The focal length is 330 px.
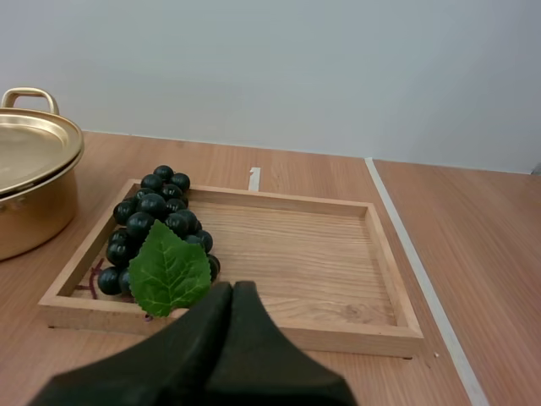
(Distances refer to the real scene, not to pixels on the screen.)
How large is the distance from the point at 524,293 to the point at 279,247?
231mm

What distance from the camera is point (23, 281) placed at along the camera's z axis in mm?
258

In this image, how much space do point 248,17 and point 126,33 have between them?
0.153 meters

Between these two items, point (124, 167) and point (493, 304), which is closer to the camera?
point (493, 304)

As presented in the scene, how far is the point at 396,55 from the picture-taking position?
0.408m

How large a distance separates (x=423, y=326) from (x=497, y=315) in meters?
0.073

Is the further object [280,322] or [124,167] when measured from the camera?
[124,167]

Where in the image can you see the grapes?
[156,216]

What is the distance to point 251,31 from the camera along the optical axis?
39.6 centimetres

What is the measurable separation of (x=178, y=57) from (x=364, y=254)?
0.331 meters

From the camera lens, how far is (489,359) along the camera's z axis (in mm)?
244

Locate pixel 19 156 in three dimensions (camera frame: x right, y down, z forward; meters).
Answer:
(-0.210, -0.041, 0.269)

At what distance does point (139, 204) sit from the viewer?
25.3cm

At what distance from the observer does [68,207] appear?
301 millimetres

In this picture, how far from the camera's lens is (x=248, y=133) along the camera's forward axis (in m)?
0.476

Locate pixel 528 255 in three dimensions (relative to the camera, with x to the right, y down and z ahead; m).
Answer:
(0.274, 0.052, 0.346)

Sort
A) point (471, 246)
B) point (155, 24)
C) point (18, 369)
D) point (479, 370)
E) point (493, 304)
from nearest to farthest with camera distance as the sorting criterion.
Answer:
point (18, 369) < point (479, 370) < point (493, 304) < point (471, 246) < point (155, 24)

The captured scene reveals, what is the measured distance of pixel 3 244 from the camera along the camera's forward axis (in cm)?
25.7
